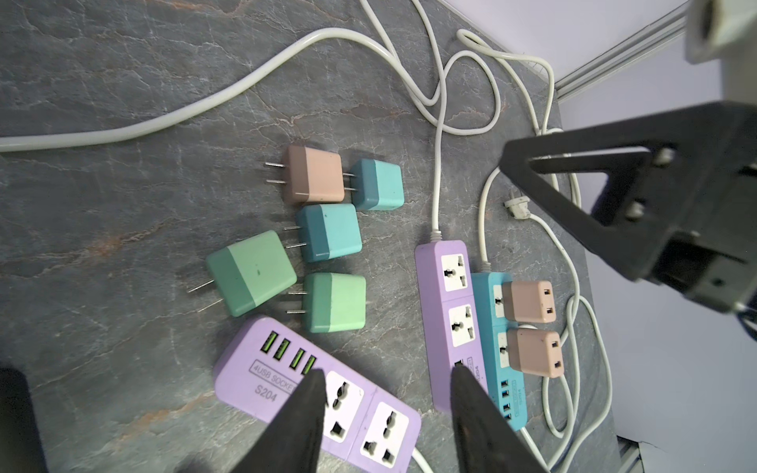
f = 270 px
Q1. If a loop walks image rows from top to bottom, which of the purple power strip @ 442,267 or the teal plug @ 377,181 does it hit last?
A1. the purple power strip

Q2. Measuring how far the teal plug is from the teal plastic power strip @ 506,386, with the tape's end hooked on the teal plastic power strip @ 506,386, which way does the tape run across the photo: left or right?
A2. left

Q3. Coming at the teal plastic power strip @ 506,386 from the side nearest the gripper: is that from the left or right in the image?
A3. left

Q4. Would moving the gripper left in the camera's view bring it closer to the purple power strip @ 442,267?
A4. no

